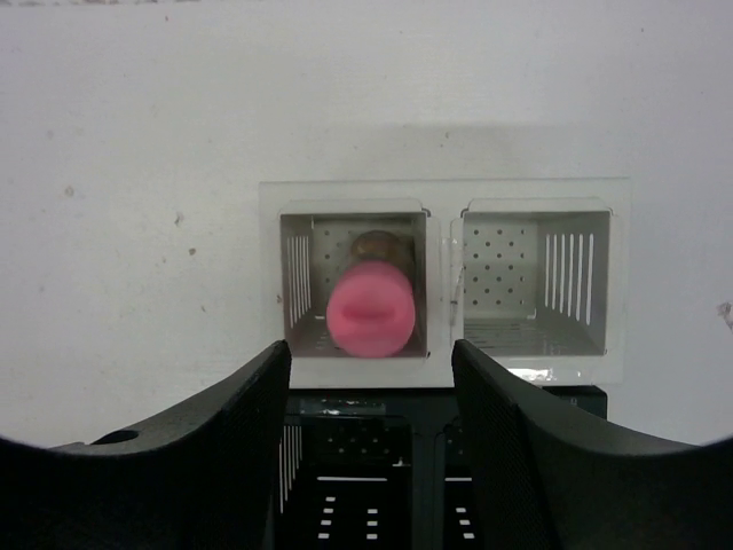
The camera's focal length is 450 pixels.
<question>Give the depth of the pink cap relative to the camera.
[1] 16.8 inches
[2] 7.9 inches</question>
<answer>2</answer>
